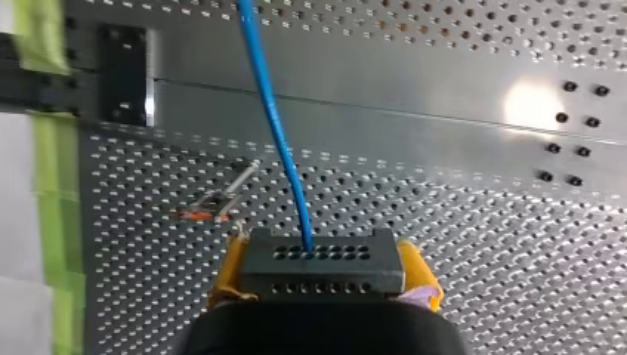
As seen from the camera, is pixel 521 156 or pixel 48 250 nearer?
pixel 521 156

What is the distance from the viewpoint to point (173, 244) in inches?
20.44

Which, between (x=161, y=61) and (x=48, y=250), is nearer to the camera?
(x=161, y=61)

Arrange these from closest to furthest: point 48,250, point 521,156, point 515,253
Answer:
1. point 521,156
2. point 515,253
3. point 48,250

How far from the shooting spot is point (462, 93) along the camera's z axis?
0.44 meters

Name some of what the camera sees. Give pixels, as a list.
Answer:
- connector (323,256)

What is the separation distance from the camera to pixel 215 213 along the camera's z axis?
33.4 centimetres

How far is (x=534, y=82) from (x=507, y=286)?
0.723 feet

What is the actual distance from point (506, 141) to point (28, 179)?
525 millimetres

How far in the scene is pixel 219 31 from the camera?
446mm

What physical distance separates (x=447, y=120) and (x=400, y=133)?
1.91 inches

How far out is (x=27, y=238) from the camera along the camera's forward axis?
0.53 m

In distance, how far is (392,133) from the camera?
460mm

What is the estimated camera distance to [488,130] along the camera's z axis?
1.477 feet

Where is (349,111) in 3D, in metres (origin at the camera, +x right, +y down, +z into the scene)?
(0.035, -0.080, 0.457)

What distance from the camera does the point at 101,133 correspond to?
48.7 cm

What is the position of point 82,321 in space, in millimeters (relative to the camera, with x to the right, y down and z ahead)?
(-292, 165, 560)

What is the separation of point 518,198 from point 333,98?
220 mm
